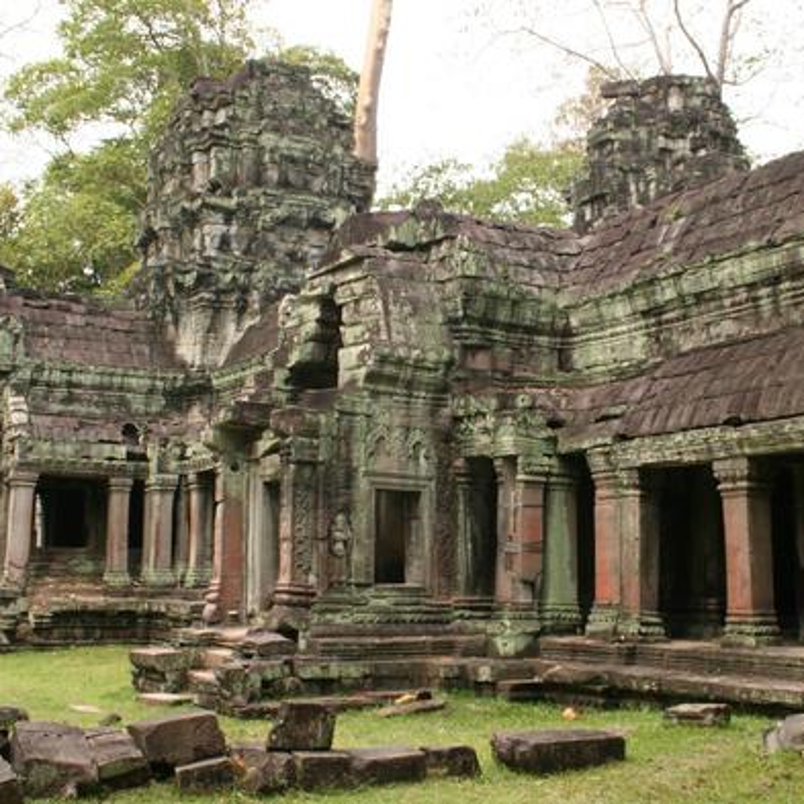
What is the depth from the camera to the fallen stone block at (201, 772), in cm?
812.1
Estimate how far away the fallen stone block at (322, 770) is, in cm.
814.8
